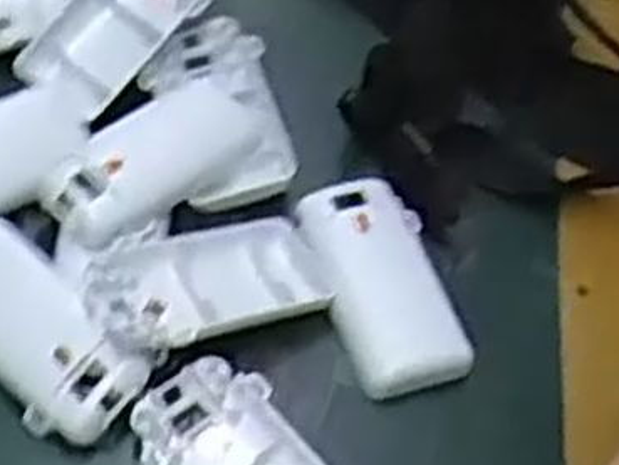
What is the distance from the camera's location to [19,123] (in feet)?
1.811

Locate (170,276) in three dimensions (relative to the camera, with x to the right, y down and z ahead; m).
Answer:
(-0.054, 0.017, 0.502)

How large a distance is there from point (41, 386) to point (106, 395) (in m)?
0.025

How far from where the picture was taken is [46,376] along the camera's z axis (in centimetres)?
47.6

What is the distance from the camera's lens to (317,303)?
0.511 m

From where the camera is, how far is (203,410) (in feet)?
1.616

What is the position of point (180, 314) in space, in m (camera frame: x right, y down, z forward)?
(-0.049, 0.031, 0.494)

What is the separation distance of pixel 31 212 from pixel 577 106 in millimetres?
242

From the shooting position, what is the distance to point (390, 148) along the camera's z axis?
0.552m

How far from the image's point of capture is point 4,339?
48.7cm

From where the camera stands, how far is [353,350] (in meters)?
0.516

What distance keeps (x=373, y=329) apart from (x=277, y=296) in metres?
0.039

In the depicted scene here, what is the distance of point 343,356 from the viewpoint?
513 millimetres

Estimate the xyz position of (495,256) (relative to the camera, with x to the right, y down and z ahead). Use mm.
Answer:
(76, 10, 546)

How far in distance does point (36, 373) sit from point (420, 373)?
146mm

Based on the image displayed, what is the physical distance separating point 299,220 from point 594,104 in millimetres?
145

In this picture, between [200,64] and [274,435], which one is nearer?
[274,435]

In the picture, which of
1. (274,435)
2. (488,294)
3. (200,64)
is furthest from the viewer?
(200,64)

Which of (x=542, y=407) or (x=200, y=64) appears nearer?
(x=542, y=407)

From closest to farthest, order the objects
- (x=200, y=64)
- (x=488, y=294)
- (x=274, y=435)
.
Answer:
1. (x=274, y=435)
2. (x=488, y=294)
3. (x=200, y=64)

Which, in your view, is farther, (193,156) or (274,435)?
(193,156)

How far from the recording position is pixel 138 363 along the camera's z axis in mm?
475

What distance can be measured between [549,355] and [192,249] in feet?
0.487
